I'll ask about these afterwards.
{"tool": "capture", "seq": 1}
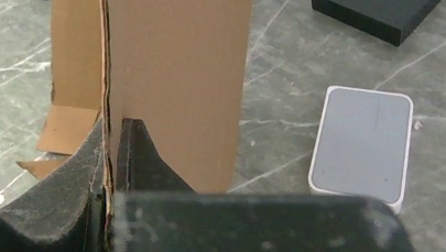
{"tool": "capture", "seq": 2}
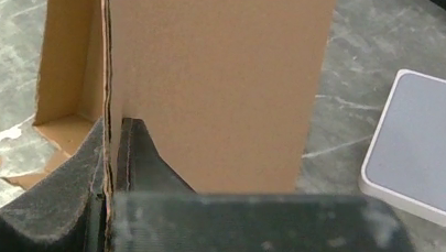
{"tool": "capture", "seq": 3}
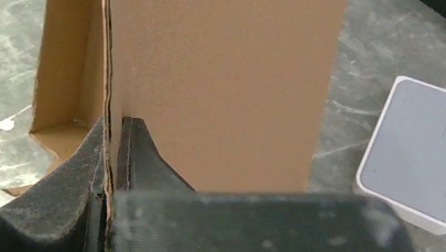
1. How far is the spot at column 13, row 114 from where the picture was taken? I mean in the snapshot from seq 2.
45.6 cm
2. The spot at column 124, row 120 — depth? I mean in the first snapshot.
13.5 cm
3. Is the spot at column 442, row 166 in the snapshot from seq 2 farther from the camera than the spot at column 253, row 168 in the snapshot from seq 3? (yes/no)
Yes
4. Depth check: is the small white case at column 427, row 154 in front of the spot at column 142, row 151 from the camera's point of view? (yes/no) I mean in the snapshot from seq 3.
No
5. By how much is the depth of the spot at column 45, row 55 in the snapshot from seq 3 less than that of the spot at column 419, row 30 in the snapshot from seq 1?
12.5 cm
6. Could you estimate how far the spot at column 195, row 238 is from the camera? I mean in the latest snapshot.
3.3 cm
